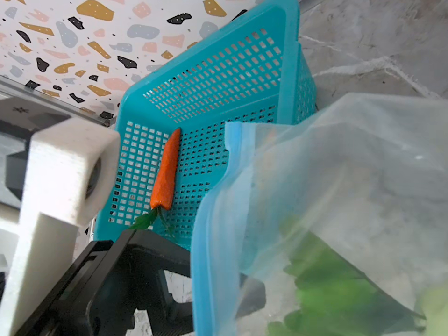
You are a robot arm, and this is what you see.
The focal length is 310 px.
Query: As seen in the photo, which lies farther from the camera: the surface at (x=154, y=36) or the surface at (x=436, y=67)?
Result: The surface at (x=154, y=36)
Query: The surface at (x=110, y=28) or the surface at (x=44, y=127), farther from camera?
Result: The surface at (x=110, y=28)
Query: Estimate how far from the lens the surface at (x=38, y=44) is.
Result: Approximately 607 mm
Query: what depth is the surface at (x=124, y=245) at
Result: Approximately 168 mm
